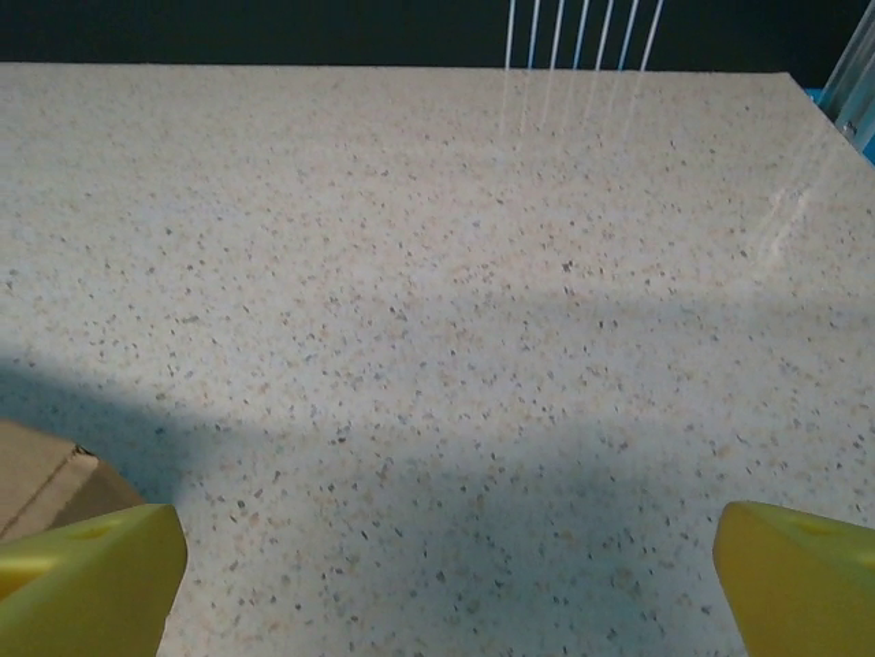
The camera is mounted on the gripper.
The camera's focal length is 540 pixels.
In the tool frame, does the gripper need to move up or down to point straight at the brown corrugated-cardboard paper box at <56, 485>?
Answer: down
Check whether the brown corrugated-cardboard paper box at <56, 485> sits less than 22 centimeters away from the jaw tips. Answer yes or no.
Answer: yes
